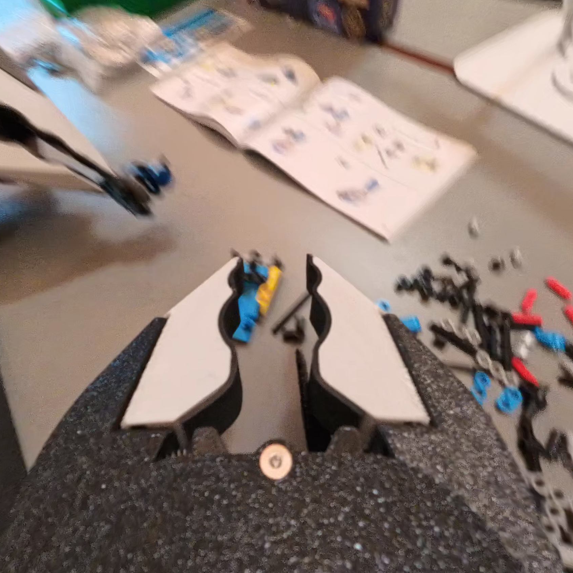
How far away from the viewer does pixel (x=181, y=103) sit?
0.330 meters or so.
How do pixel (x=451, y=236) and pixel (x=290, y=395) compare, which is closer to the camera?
Looks like pixel (x=290, y=395).
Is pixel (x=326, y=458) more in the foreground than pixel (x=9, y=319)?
Yes
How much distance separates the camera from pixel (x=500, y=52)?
Approximately 0.303 meters.
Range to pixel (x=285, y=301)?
It's 0.205 meters away.
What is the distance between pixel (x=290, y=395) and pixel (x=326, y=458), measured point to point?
Estimated: 0.129 meters.
